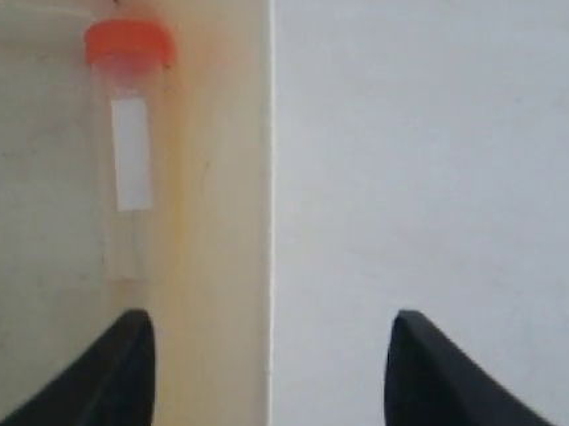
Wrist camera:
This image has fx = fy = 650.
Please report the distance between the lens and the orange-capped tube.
289 millimetres

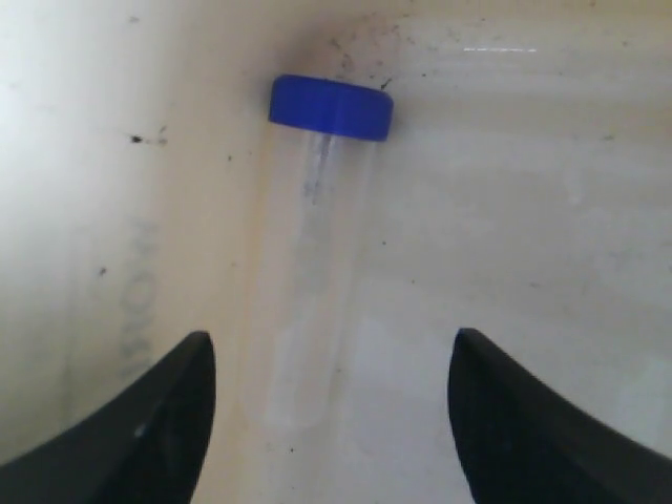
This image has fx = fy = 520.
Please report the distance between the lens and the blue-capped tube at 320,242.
167 millimetres

